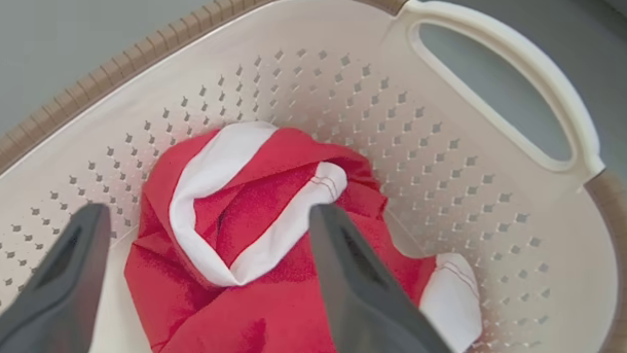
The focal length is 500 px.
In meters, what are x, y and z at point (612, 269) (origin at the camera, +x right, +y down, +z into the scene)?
(0.132, 0.041, 0.246)

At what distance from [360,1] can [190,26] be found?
0.317 ft

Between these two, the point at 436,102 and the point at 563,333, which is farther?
the point at 436,102

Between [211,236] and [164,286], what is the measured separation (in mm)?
48

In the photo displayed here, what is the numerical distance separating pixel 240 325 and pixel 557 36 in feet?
1.429

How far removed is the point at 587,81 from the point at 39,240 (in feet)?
1.639

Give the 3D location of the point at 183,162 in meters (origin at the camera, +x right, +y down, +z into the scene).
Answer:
(-0.087, -0.010, 0.327)

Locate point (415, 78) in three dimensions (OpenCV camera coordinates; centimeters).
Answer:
(5.8, -5.7, 30.8)

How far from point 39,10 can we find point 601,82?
1.800 feet

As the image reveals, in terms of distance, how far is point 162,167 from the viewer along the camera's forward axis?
325mm

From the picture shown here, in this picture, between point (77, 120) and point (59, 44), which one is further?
point (59, 44)

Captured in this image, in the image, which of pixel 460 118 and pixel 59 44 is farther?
pixel 59 44

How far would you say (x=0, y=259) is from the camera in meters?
0.268

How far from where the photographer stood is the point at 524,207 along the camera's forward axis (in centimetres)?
29.5

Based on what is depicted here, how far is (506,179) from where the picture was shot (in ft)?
0.982

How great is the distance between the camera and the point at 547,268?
0.923ft

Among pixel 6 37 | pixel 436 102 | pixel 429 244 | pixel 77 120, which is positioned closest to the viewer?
pixel 77 120

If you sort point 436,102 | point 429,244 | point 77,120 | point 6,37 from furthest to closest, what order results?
point 6,37, point 429,244, point 436,102, point 77,120

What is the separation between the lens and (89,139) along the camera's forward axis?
27.3 cm

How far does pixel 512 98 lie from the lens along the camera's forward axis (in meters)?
0.487

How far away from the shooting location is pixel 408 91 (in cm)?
31.6

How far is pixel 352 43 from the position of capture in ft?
1.030
